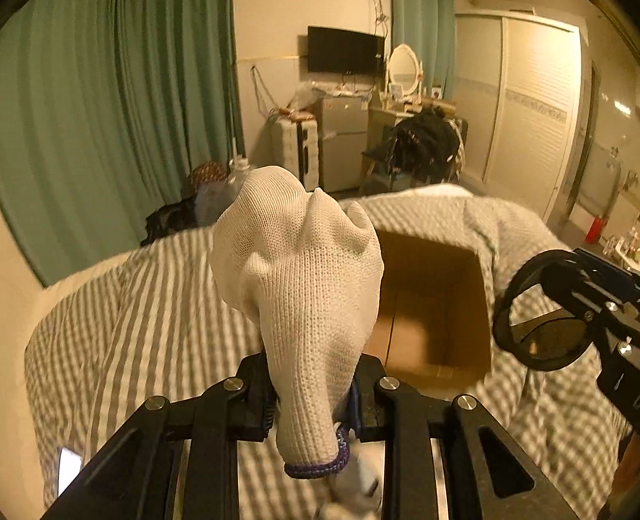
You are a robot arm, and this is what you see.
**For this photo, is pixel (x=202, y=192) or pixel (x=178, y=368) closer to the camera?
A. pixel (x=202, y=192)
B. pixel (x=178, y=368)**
B

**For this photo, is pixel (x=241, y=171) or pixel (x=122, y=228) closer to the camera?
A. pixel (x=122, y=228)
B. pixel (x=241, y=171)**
A

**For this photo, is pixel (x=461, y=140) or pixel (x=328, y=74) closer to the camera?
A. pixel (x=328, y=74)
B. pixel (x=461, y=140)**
B

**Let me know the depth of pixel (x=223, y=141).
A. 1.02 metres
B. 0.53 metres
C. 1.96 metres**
C

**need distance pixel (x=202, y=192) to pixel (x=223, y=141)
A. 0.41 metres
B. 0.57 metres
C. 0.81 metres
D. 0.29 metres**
B

